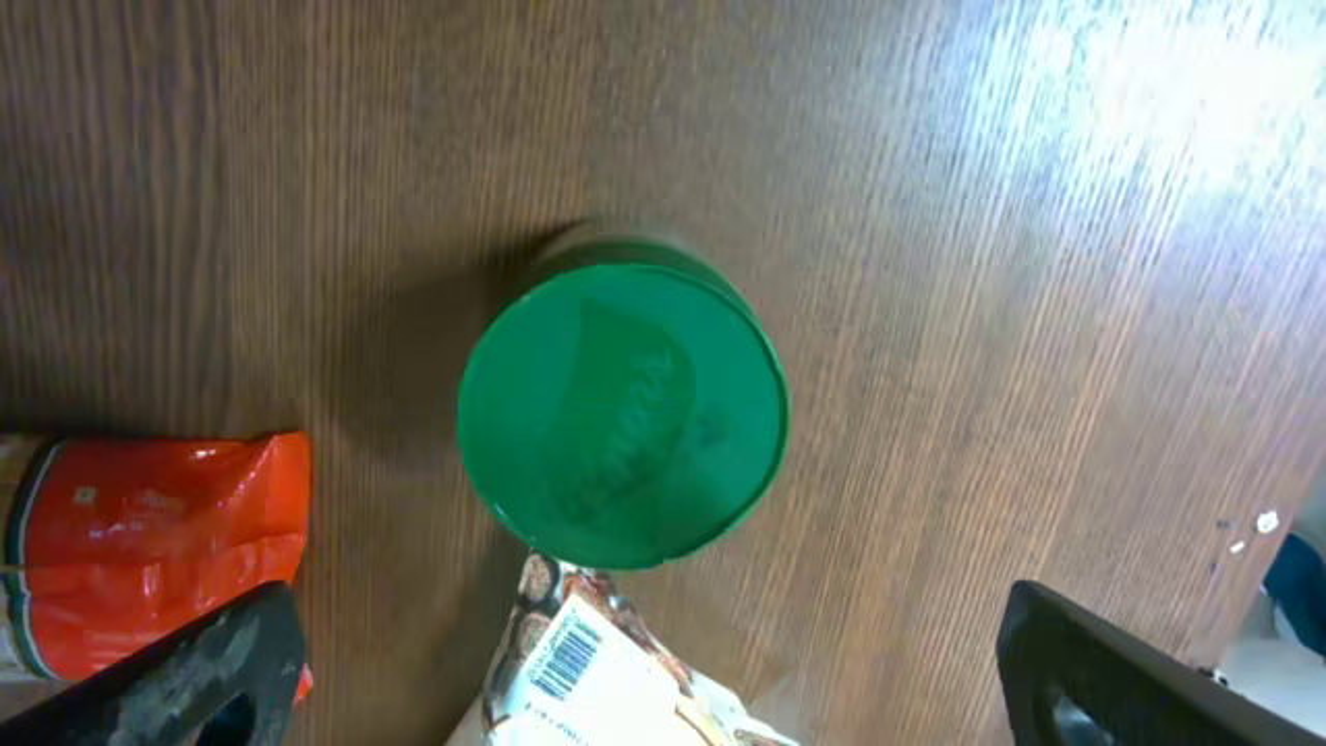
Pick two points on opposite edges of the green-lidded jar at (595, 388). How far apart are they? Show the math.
Real size: about 6.4 cm
Endpoints: (498, 318), (755, 503)
Size in pixels = sqrt((755 - 498)^2 + (503 - 318)^2) = 317 px
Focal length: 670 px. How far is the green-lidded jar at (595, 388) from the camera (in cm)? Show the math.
Depth = focal length * real size / size in pixels = 670 * 6.4 / 317 = 13.5 cm
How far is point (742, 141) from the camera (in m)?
0.197
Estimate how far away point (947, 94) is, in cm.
19.7
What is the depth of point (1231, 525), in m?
0.252
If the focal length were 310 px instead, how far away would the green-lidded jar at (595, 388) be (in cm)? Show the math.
Depth = focal length * real size / size in pixels = 310 * 6.4 / 317 = 6.3 cm
